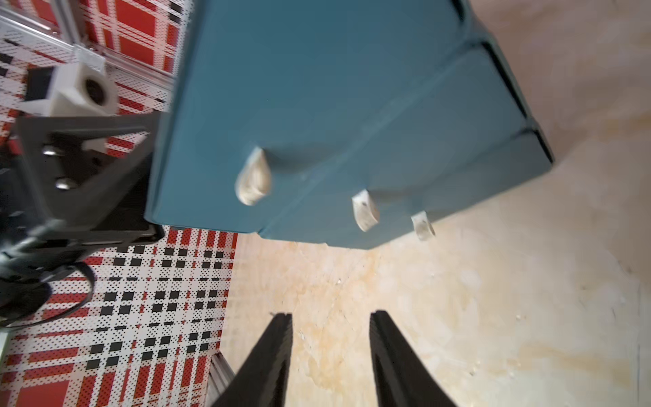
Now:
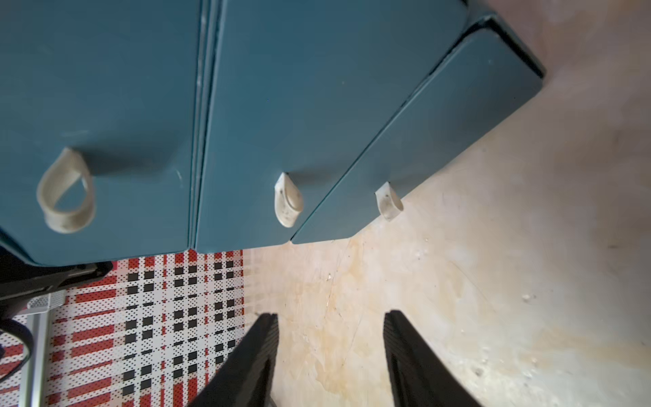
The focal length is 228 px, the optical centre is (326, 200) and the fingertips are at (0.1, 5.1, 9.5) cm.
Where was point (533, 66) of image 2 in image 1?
[544, 147]
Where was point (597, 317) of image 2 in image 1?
[568, 335]
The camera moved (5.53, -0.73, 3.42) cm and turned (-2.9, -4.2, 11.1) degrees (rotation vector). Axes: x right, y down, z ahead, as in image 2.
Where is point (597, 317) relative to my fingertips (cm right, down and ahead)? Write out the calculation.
Same point in image 1: (568, 335)
Lens distortion: small, but non-square pixels can throw off triangulation
Estimated depth: about 10.1 cm
Right of the camera: about 12.0 cm
Down from the camera: about 4.8 cm
From the fingertips = (right, down, depth) - fingertips = (12.0, 4.8, 10.1) - (0.1, 5.1, 9.5) = (11.9, -0.3, 0.6) cm
Between the fingers? no
